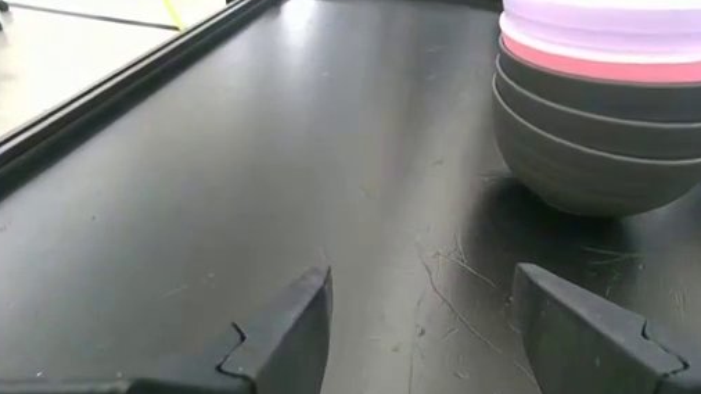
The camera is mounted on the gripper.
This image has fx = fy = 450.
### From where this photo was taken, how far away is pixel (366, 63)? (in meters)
0.507 meters from the camera.

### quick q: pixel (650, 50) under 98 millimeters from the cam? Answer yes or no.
no

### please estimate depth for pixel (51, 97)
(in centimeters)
239.0 centimeters or so.

